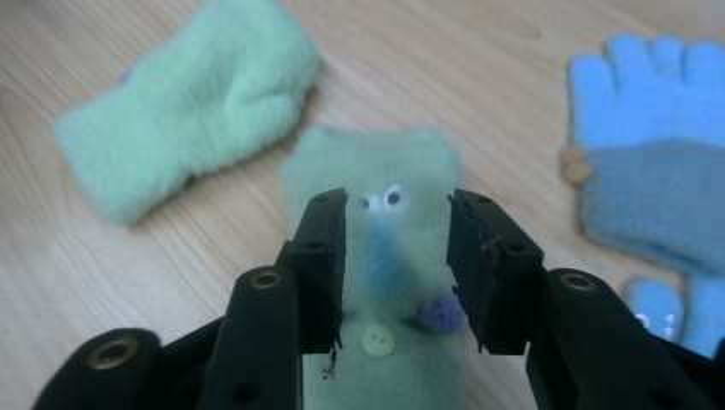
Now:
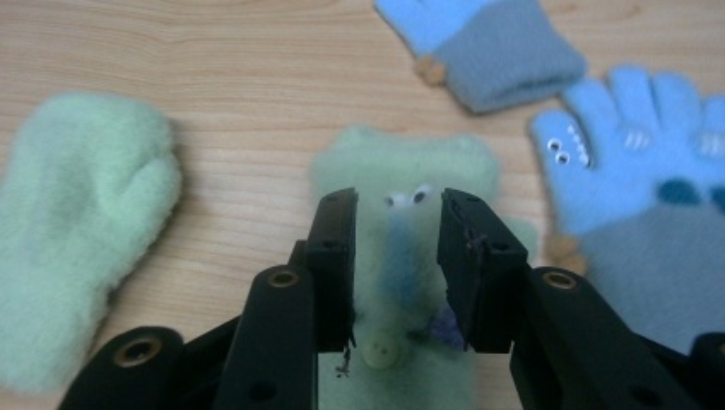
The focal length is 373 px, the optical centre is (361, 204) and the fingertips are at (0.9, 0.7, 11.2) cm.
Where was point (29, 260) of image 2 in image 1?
[153, 115]
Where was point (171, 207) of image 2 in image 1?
[274, 141]
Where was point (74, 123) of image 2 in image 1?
[247, 24]
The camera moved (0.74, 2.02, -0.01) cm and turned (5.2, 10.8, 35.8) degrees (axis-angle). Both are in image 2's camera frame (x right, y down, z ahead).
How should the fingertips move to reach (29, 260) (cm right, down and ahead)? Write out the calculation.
Match in image 1: (153, 115)
Lens distortion: small
Corrected for the turn = (153, 115) rotated by (-5.2, -10.8, -35.8) degrees = (48, 318)
Shift in y = 318 − 260 = 58 px
Pixels from centre = 318 − 204 = 114 px
Depth = (focal length × move down − pixels from centre × move ahead) / shift = (373 × 2.02 − 114 × (-0.01)) / 58 = (753.46 − (-1.14)) / 58 = 754.6 / 58 = 13.0 cm
Right of the camera = (x − centre x) × depth / focal length = (29 − 361) × 13.0 / 373 = -11.6 cm
Down from the camera = (y − centre y) × depth / focal length = (260 − 204) × 13.0 / 373 = 2.0 cm
From the fingertips = (right, down, depth) − fingertips = (-11.6, 2.0, 13.0) − (0.9, 0.7, 11.2) = (-12.5, 1.3, 1.8) cm
Would closing now pinch that exact spot? no
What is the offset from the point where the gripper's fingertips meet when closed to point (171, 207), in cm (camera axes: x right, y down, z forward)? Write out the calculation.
Match in image 1: (274, 141)
Lens distortion: small
Corrected for the turn = (274, 141) rotated by (-5.2, -10.8, -35.8) degrees = (189, 259)
Shift in y = 259 − 207 = 52 px
Pixels from centre = 259 − 204 = 55 px
Depth = (focal length × move down − pixels from centre × move ahead) / shift = (373 × 2.02 − 55 × (-0.01)) / 52 = (753.46 − (-0.55)) / 52 = 754.01 / 52 = 14.5 cm
Right of the camera = (x − centre x) × depth / focal length = (171 − 361) × 14.5 / 373 = -7.4 cm
Down from the camera = (y − centre y) × depth / focal length = (207 − 204) × 14.5 / 373 = 0.1 cm
From the fingertips = (right, down, depth) − fingertips = (-7.4, 0.1, 14.5) − (0.9, 0.7, 11.2) = (-8.3, -0.6, 3.3) cm
Would closing now pinch that exact spot? no
